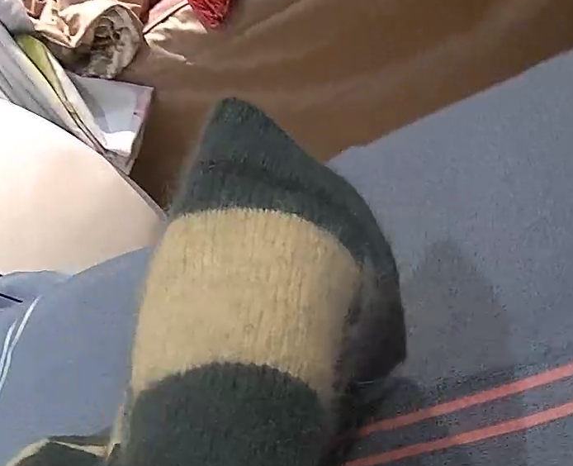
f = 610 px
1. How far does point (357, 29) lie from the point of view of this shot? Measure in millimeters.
~953 mm.
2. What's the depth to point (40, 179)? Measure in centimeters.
~98.2 cm.
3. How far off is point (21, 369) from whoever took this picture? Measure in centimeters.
~47.8 cm.
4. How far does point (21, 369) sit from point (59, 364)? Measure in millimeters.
~63 mm.
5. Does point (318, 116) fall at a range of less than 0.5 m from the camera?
No.
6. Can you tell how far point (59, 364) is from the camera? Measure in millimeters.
~443 mm.
